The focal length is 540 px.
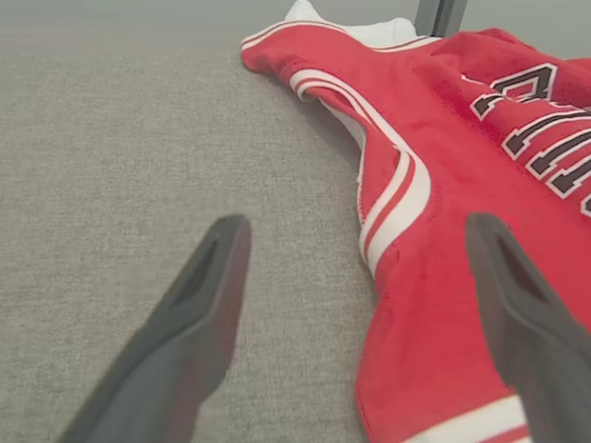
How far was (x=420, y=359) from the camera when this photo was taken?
166mm

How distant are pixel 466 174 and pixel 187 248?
12.5cm

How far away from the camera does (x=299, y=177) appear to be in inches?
9.69

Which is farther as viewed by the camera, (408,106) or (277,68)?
(277,68)

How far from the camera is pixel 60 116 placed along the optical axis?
272mm

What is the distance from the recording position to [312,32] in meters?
0.32

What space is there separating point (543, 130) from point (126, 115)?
0.678 feet

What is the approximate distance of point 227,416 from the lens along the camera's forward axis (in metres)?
0.17

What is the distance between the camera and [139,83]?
0.31 metres

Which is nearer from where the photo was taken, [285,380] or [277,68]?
[285,380]

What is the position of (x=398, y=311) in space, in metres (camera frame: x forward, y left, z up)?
(0.173, -0.033, -0.029)

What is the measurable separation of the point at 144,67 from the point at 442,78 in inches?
6.80

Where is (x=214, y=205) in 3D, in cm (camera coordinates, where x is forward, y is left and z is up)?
(22.9, 3.2, 0.7)

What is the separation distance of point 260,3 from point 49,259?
1.740ft

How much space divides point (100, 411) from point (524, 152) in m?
0.24

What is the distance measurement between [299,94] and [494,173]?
109 mm

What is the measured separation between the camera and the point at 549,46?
74.7 centimetres

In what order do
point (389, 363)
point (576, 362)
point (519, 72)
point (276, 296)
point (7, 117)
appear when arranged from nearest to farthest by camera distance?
point (576, 362) → point (389, 363) → point (276, 296) → point (7, 117) → point (519, 72)

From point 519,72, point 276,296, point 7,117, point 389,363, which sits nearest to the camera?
point 389,363

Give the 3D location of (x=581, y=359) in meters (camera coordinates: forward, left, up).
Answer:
(0.066, -0.036, -0.018)

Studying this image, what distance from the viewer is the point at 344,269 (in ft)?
0.68

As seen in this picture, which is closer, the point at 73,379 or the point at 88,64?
the point at 73,379

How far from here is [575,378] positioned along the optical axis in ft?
0.21
